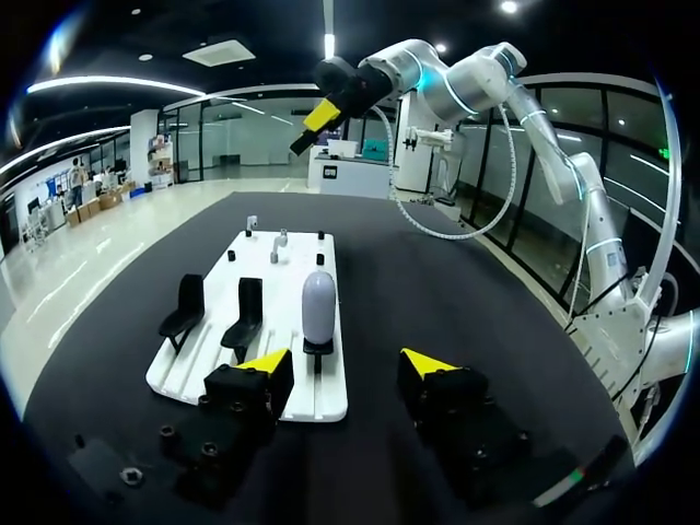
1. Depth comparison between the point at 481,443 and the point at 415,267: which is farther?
Probably the point at 415,267.
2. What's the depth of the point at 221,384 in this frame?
Looks like 2.7 inches.
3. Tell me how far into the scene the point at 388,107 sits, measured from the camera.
Maybe 156.9 inches.
